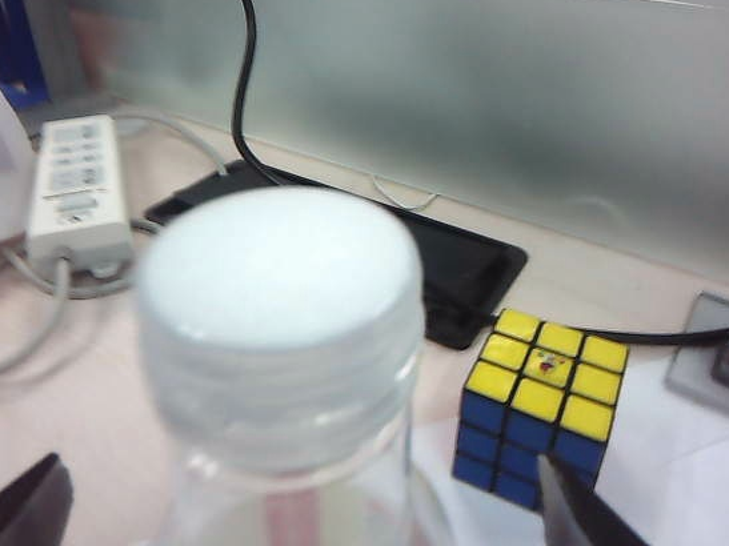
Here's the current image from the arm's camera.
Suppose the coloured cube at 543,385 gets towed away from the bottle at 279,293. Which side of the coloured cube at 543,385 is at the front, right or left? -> right
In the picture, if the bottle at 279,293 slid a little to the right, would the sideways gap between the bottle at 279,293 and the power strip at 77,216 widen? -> yes
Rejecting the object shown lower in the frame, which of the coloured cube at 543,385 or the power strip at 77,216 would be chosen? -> the power strip
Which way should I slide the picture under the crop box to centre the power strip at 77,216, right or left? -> right
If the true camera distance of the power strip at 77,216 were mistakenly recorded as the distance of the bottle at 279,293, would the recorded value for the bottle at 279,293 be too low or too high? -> too high
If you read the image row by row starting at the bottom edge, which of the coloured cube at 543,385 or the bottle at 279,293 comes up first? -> the coloured cube
